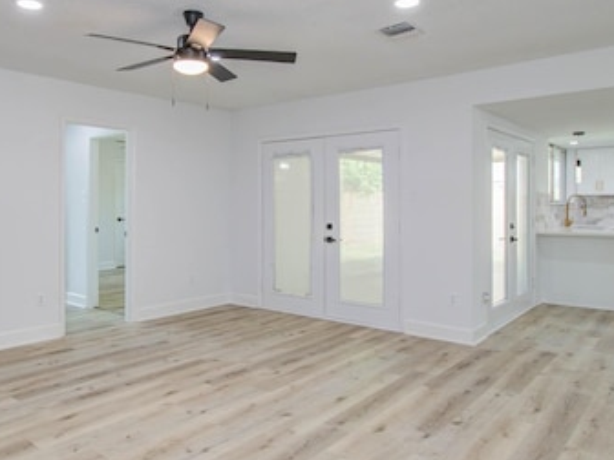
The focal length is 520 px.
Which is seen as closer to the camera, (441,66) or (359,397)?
(359,397)

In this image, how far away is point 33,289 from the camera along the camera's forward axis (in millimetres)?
4687

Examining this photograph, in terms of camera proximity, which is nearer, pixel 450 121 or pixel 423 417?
pixel 423 417

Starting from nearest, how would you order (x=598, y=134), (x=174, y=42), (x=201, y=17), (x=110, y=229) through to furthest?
(x=201, y=17), (x=174, y=42), (x=598, y=134), (x=110, y=229)

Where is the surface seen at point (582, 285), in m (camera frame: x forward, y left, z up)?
(7.10, -3.41, -0.68)

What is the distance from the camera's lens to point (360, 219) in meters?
5.87

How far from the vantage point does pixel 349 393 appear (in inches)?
148

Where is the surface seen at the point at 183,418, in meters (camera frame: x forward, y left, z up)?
(3.18, 0.77, -1.16)

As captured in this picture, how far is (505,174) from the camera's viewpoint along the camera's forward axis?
19.7 feet

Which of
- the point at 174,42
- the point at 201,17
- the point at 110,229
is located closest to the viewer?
the point at 201,17

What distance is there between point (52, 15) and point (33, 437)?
103 inches

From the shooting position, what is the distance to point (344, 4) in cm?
323

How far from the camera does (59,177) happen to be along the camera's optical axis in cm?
485

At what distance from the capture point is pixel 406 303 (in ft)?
18.1

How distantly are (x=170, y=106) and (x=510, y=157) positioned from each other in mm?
3930

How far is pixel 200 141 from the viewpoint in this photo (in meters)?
6.36

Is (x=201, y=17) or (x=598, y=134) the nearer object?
(x=201, y=17)

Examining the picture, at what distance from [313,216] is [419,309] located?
1.60 metres

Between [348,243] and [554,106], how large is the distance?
241cm

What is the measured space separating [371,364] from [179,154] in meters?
3.33

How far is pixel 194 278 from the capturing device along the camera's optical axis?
6351 millimetres

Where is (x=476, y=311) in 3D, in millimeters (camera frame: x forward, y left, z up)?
(5211, -1560, -756)

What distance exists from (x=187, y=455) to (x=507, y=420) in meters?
1.95
